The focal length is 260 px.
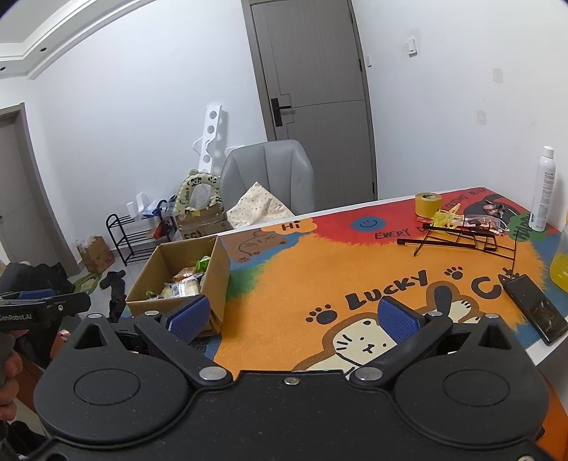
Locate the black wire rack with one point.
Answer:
(458, 238)

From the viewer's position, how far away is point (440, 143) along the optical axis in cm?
112.8

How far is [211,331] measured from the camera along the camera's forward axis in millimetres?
434

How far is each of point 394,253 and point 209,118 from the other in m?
1.848

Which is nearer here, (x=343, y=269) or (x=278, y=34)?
(x=343, y=269)

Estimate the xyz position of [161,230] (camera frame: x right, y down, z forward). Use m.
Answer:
(-1.143, -0.039, 2.152)

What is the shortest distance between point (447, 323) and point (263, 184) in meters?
1.302

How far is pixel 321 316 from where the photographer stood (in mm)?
446

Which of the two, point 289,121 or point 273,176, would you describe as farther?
point 289,121

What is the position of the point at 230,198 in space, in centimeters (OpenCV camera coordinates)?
(-30.1, -17.8, 128.7)

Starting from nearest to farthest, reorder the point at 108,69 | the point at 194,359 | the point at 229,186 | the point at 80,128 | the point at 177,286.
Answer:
the point at 194,359 < the point at 177,286 < the point at 229,186 < the point at 108,69 < the point at 80,128

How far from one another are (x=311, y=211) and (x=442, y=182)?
706mm

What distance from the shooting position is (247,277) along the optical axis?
58.7cm

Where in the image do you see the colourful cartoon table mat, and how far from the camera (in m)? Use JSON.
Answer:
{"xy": [320, 284], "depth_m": 0.525}

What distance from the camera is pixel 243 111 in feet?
6.358

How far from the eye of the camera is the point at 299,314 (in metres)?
0.461

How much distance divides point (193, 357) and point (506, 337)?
9.9 cm

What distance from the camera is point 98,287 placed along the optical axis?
1974mm

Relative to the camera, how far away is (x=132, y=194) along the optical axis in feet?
7.023
